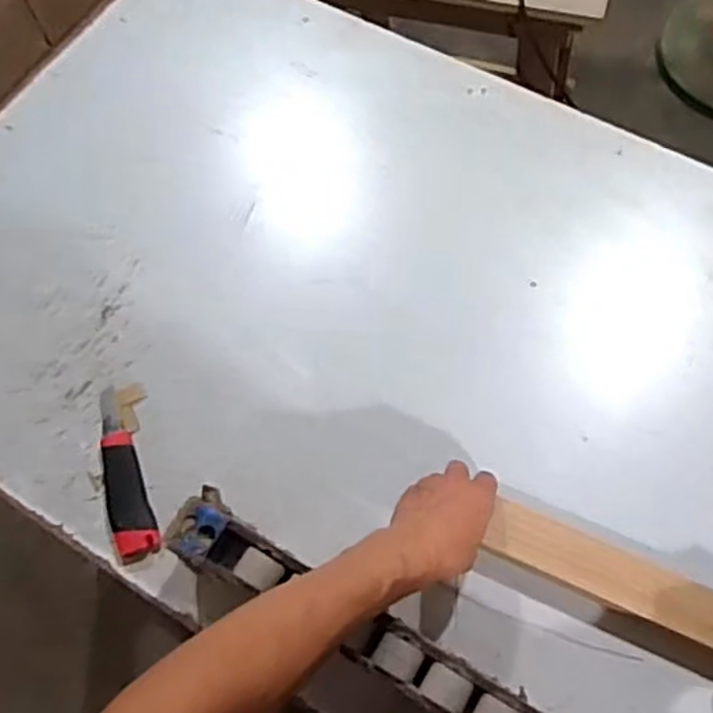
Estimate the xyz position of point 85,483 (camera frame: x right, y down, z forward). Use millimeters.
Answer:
(-263, 125, 802)

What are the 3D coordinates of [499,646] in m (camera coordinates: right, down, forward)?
(0.128, 0.254, 0.677)

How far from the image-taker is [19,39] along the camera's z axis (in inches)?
75.27

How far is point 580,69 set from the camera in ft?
6.638

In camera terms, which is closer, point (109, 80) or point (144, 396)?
point (144, 396)

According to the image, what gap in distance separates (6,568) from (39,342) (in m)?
1.076

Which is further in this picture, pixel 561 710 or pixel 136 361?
pixel 136 361

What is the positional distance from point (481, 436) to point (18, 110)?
2.294 feet

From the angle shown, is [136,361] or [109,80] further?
[109,80]

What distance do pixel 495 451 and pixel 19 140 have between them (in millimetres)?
679

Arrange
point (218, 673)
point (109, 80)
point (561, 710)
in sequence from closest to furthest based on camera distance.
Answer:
point (218, 673) → point (561, 710) → point (109, 80)

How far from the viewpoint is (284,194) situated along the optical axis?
0.893 metres

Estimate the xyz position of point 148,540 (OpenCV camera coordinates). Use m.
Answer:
(-0.191, 0.173, 0.755)

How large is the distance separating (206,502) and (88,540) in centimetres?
17.5

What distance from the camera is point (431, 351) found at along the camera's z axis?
0.800 m

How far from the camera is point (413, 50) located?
0.983m

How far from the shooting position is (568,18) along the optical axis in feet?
3.832

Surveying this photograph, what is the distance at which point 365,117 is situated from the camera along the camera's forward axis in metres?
0.952

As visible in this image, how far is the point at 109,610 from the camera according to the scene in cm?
149.6

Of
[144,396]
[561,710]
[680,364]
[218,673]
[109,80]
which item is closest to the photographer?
[218,673]

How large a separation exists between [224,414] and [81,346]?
17.6cm

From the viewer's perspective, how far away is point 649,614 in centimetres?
64.1

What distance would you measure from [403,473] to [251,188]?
369 millimetres
